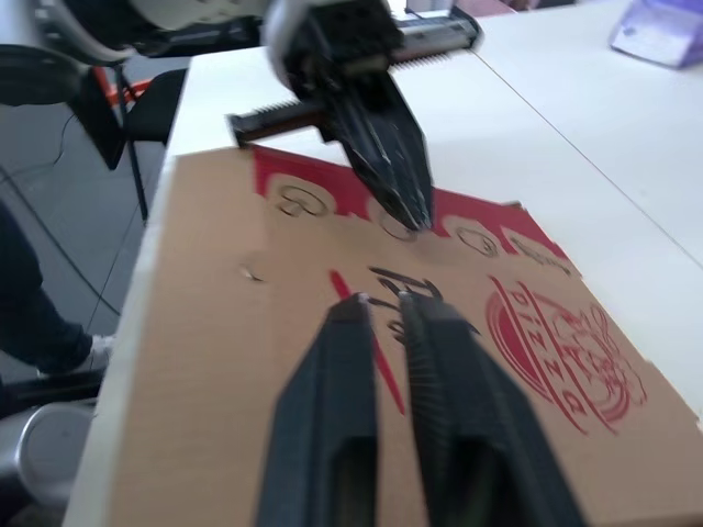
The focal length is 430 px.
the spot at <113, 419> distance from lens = 11.2 centimeters.
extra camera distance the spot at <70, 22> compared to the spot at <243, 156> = 3.5 centimeters.
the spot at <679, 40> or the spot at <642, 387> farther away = The spot at <679, 40>.
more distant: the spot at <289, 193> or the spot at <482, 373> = The spot at <289, 193>.
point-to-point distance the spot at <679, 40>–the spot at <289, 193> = 54.9 centimeters.
